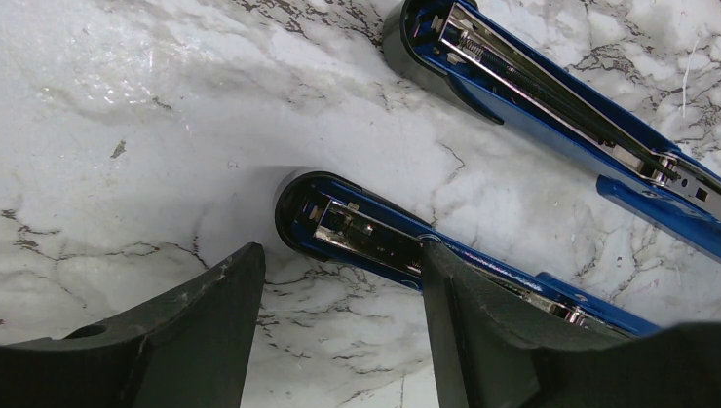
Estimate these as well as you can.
Given pixel (76, 300) and pixel (718, 27), return the one farther from the camera.
Answer:
Pixel (718, 27).
How distant is pixel (76, 300) from pixel (515, 326) (millimeters)? Roughly is fine. Spell it out.
Answer:
One hundred thirty-six millimetres.
Please compute the straight-line distance between pixel (718, 27) and pixel (127, 116). Report lengths in millimeters. Roughly is fine. Spell it out.
Answer:
Two hundred eighty-two millimetres.
Pixel (515, 326) is how far from the camera (millimeters)? Roughly is fine. Spell it out.
Answer:
Seventy-five millimetres.
